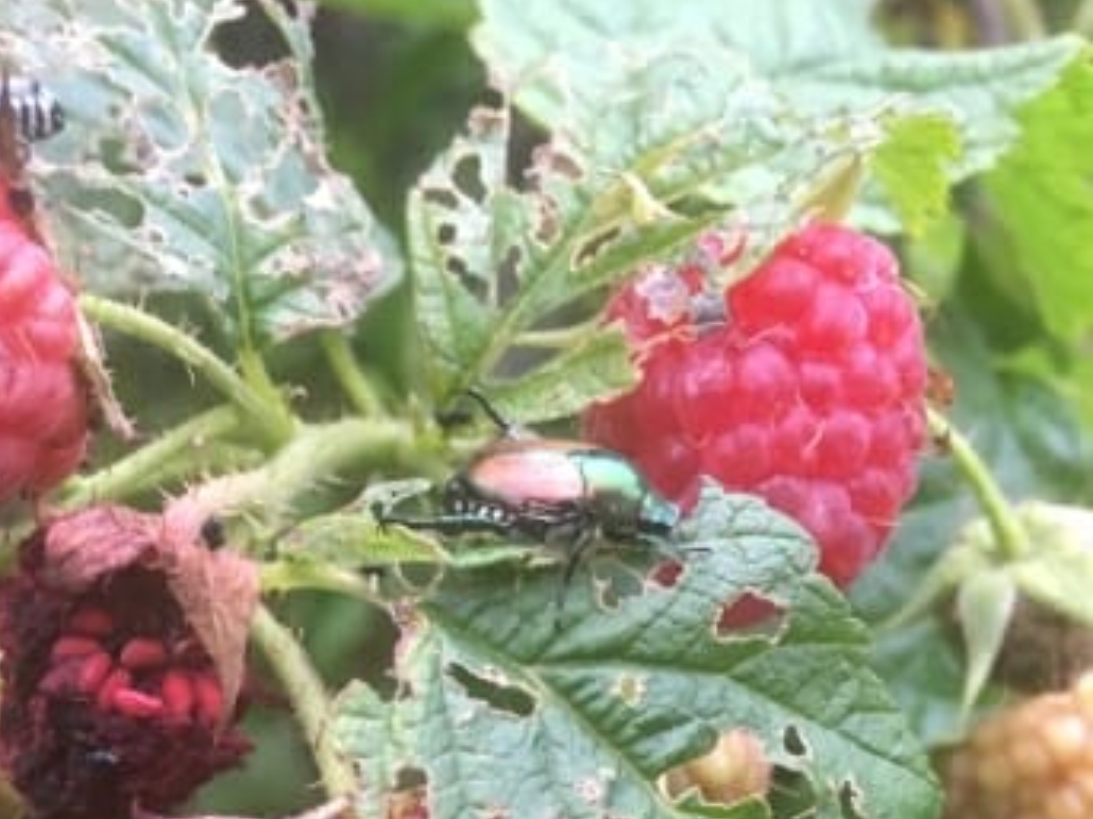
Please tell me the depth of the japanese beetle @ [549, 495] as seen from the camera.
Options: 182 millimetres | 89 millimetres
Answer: 182 millimetres
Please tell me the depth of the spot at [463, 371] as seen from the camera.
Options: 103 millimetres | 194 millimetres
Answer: 194 millimetres
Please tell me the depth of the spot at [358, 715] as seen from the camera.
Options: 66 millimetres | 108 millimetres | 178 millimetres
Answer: 178 millimetres
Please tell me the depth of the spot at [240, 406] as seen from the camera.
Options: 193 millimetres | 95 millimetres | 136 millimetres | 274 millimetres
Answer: 193 millimetres
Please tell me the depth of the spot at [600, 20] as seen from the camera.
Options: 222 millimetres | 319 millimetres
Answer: 222 millimetres
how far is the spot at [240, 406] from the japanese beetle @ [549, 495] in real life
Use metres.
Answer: 0.019 metres
